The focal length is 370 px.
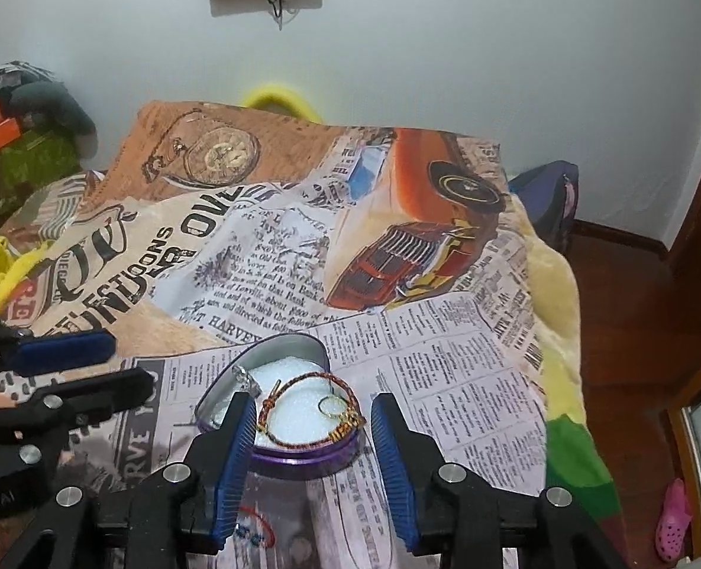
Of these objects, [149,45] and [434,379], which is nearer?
[434,379]

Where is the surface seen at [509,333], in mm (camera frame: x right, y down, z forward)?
(143, 41, 304)

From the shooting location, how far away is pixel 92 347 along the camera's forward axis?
0.450 ft

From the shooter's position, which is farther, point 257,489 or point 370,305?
point 370,305

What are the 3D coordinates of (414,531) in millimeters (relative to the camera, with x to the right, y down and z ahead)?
(14, 49, 60)

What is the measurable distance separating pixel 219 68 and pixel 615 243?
2015mm

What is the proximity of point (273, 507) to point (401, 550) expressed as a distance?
0.254ft

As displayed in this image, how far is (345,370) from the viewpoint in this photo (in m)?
0.268

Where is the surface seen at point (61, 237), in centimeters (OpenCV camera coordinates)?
(-49.8, -9.6, 48.9)

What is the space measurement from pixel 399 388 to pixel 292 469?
0.325 ft

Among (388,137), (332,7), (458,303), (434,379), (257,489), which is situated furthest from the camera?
(332,7)

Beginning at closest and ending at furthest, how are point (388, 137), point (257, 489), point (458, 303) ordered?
point (257, 489) → point (458, 303) → point (388, 137)

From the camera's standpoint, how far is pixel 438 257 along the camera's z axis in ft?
1.233

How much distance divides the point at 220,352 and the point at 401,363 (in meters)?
0.144

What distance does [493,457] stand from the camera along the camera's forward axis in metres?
0.208

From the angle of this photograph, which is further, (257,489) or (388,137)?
(388,137)

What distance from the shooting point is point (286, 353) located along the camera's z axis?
0.839ft

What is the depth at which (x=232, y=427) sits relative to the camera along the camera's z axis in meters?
0.089

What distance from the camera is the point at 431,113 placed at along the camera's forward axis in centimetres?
127.2

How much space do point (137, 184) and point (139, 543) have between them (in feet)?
2.026

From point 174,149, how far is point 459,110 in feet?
3.587

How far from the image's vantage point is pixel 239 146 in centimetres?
57.4

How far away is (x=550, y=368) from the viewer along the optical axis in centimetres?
28.1
